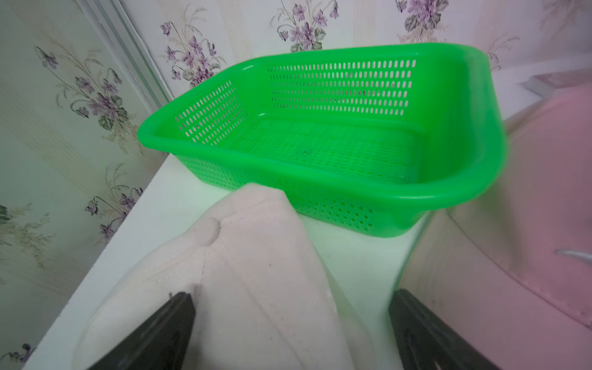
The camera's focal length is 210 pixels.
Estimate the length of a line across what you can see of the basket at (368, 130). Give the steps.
True span ≈ 26.9 cm
Edges: (176, 156), (503, 132)
Span in pixels = √((503 − 176)² + (156 − 132)²) = 328 px
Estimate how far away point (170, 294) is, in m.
0.097
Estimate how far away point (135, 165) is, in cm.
39.7
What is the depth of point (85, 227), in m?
0.302
